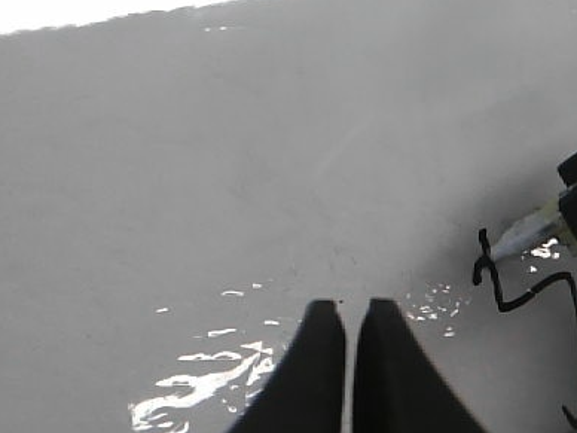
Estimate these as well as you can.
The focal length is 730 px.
Estimate the distance between the camera and pixel (x=103, y=33).
A. 168 mm
B. 287 mm
C. 491 mm
D. 98 mm
=> B.
If you measured from the camera, would pixel (x=558, y=79) or pixel (x=423, y=258) be closer?
A. pixel (x=558, y=79)
B. pixel (x=423, y=258)
=> B.
how far away is pixel (x=518, y=131) from the camera in this shot
A. 210 mm
B. 350 mm
=> B.
the depth at pixel (x=124, y=380)?
A. 264 mm
B. 126 mm
C. 381 mm
D. 183 mm
=> A.
